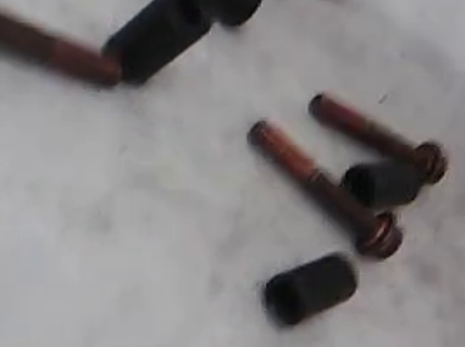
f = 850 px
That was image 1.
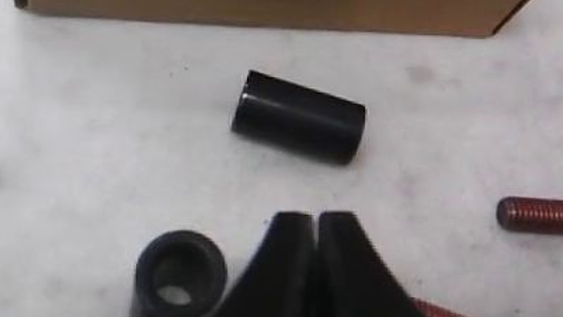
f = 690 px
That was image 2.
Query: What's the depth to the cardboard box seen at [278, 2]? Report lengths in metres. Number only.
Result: 0.197
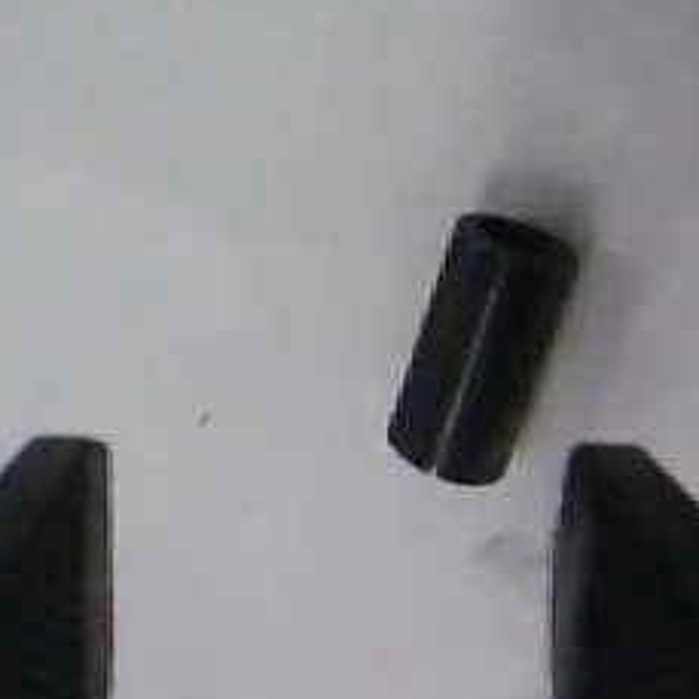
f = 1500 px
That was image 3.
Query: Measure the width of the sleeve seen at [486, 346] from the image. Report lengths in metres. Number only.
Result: 0.018
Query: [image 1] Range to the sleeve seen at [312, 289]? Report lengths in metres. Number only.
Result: 0.279
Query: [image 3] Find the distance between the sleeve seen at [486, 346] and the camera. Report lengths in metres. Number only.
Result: 0.201
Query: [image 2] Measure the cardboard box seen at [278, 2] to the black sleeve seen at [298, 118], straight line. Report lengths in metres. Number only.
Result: 0.037
